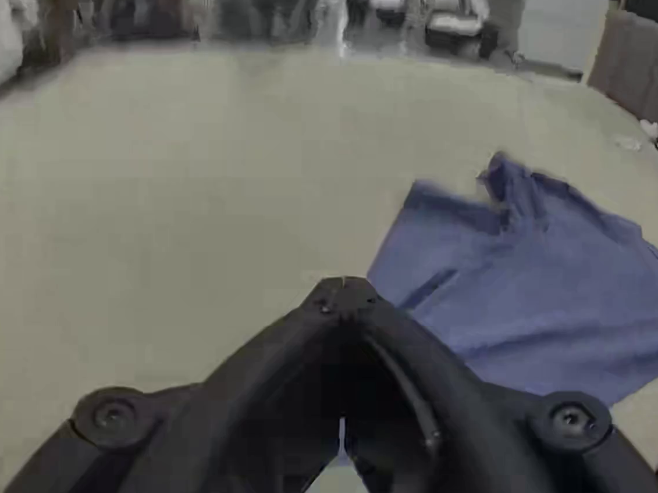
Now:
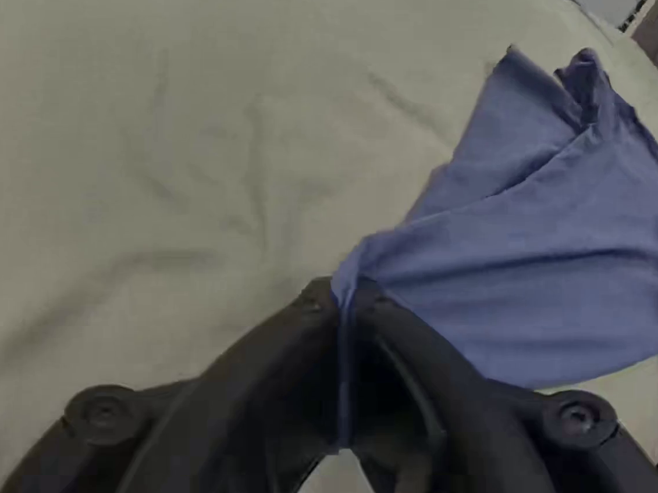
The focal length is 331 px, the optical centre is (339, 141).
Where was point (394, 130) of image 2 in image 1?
[310, 285]
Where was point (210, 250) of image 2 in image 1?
[187, 380]
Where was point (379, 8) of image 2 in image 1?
[308, 171]
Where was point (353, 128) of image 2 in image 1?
[279, 289]
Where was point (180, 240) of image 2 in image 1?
[170, 375]
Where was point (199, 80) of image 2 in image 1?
[173, 267]
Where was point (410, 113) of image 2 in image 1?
[325, 267]
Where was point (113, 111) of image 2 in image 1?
[119, 294]
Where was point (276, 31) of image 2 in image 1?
[224, 216]
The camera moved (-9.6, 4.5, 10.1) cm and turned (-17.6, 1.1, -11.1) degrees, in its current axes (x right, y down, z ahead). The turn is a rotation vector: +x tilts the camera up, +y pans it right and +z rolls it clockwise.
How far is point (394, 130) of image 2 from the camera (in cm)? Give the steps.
Match in image 1: (310, 285)
Lens distortion: too large to triangulate
Depth by eye ≈ 24.9 cm
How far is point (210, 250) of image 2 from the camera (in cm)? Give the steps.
Match in image 1: (187, 380)
Lens distortion: too large to triangulate
Depth by eye ≈ 15.8 cm
